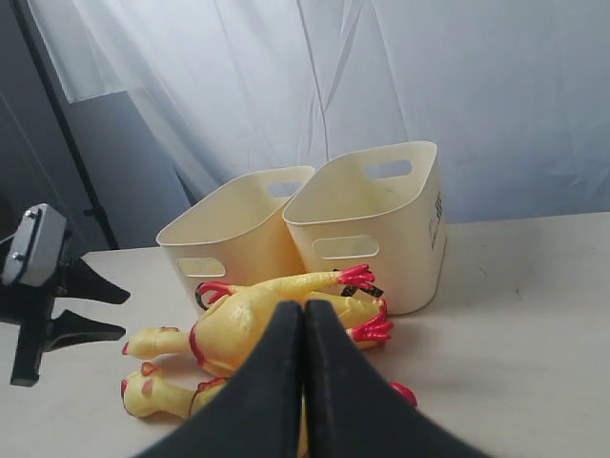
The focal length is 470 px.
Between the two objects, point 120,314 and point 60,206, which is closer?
point 120,314

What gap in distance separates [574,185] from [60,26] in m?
1.13

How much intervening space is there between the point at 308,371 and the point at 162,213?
1.36 metres

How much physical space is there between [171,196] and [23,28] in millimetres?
528

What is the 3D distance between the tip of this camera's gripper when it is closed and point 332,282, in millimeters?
358

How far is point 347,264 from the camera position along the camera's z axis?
551 millimetres

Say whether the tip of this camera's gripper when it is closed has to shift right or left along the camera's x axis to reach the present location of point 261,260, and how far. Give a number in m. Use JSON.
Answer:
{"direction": "left", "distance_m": 0.055}

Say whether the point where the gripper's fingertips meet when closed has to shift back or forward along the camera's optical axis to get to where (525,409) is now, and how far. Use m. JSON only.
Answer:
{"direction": "forward", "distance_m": 0.285}

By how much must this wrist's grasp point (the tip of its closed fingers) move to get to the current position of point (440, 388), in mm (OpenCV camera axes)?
(130, 138, 332)

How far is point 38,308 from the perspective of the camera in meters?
0.41

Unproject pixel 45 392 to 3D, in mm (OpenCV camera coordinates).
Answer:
(-354, 252, 651)

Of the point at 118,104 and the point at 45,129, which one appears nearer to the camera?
the point at 118,104

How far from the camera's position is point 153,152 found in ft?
4.19

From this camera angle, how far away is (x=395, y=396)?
0.244ft

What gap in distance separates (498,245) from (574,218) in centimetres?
11.0

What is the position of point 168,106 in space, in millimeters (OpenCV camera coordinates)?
(-307, -233, 1072)

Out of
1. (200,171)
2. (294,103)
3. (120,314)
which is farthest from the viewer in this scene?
(200,171)

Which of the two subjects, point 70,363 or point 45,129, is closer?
point 70,363

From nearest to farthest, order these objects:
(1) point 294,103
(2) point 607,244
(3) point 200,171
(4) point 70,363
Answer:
(2) point 607,244, (4) point 70,363, (1) point 294,103, (3) point 200,171

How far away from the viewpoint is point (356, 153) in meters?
0.74

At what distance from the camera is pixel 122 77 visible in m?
1.10

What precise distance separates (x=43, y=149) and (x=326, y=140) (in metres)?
1.21

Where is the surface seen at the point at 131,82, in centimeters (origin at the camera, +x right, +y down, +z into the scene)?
(-40.0, -29.4, 109.7)

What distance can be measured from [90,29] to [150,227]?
59.6 centimetres

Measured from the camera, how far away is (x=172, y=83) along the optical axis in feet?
3.39

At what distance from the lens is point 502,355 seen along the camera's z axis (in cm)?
46.6

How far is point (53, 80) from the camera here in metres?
1.16
